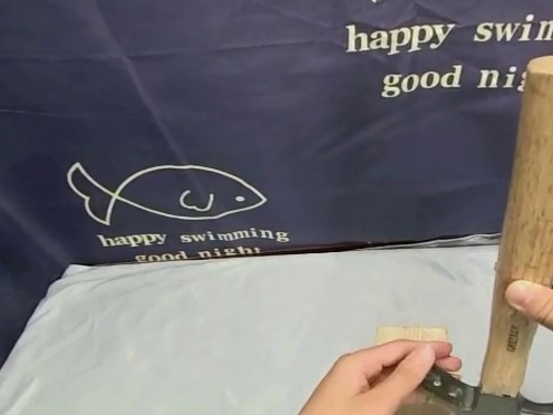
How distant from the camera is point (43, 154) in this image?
25.10 inches

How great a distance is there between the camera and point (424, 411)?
0.47 metres

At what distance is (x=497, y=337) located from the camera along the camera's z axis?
0.32 meters

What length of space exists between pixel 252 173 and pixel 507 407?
1.224 ft

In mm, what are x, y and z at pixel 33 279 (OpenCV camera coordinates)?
(-316, 107, 759)

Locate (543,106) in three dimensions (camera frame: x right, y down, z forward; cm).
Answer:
(11.6, -5.0, 21.4)

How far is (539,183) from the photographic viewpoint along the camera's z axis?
0.776 ft

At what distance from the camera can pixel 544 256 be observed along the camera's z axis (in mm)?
265

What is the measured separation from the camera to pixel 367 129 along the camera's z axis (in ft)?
1.73

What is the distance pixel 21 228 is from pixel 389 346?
1.771 feet

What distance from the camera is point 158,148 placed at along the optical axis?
589 millimetres

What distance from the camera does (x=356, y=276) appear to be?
0.66m

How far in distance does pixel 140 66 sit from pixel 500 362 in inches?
16.35

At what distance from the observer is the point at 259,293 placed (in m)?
0.68

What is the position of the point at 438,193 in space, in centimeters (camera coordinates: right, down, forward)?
(18.1, -1.8, 56.8)

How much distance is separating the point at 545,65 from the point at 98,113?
46.1 centimetres
